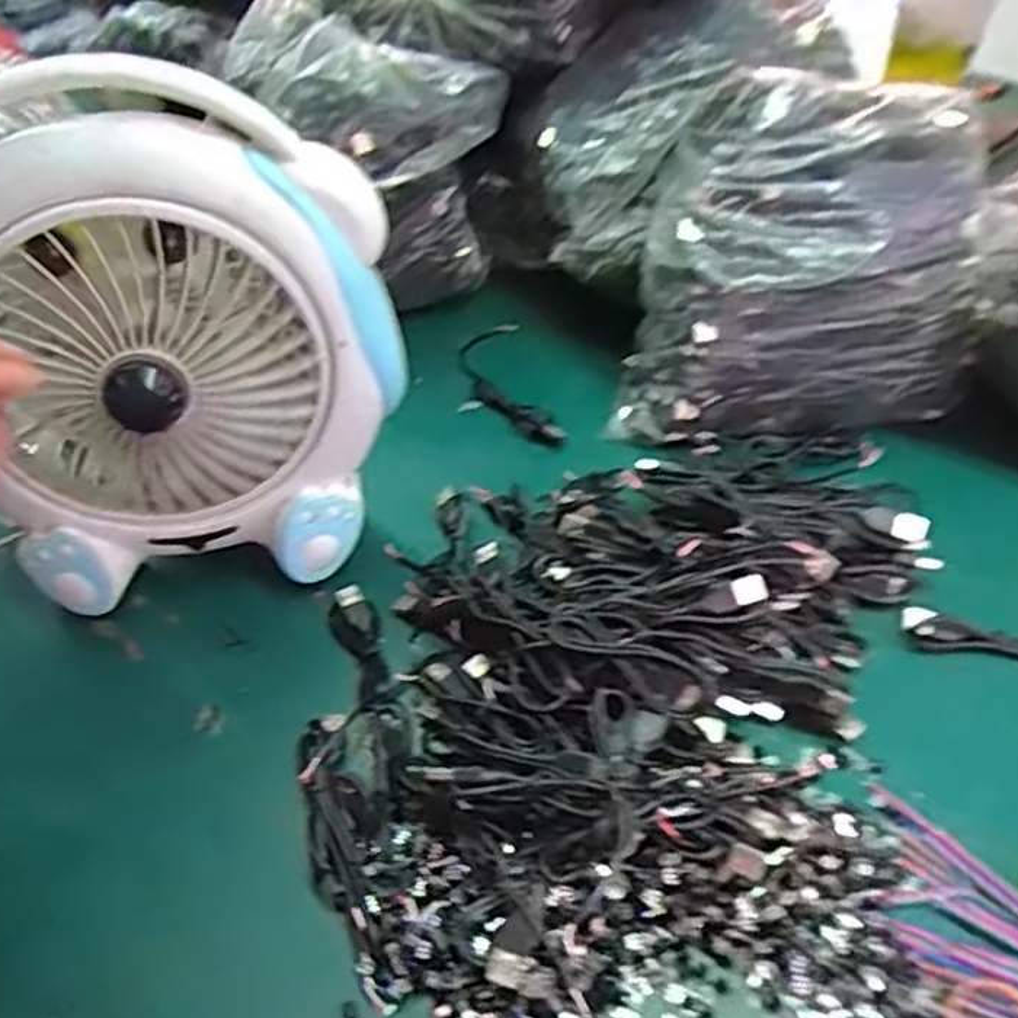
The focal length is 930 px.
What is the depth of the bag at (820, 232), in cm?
59.0
